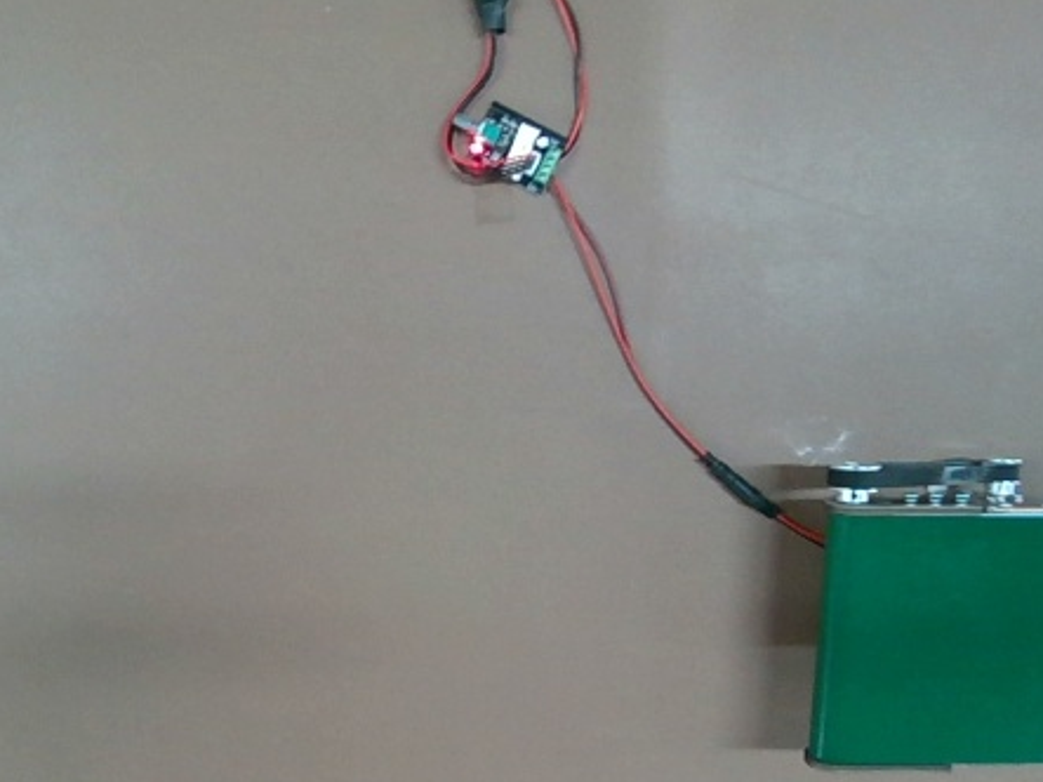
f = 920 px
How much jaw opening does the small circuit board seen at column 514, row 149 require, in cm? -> ~4 cm
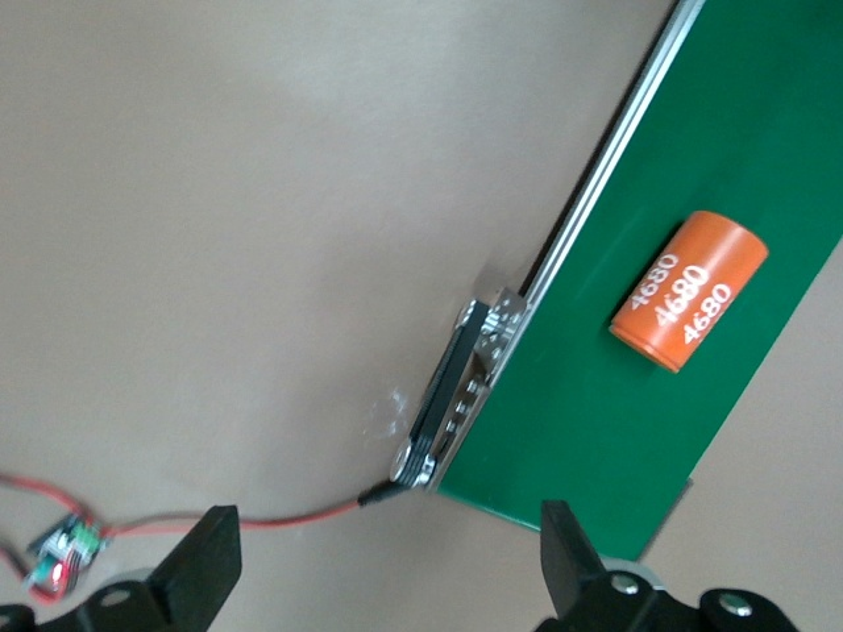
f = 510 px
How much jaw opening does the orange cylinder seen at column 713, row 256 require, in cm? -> ~5 cm
